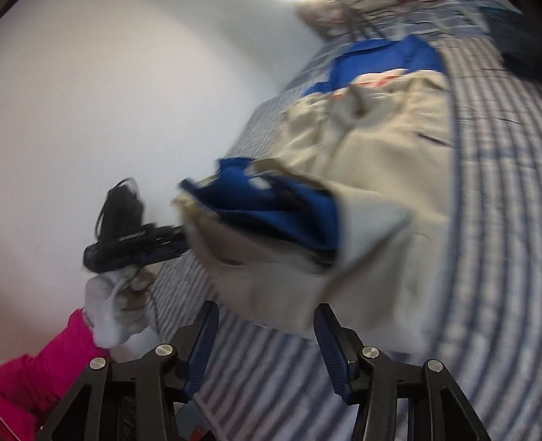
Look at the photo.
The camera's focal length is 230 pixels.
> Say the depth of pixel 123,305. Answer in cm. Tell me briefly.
24.3 centimeters, roughly.
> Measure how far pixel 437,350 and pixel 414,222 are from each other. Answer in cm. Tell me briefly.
roughly 9.2 centimeters
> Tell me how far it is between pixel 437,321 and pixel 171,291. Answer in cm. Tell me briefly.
That's roughly 42.8 centimeters.
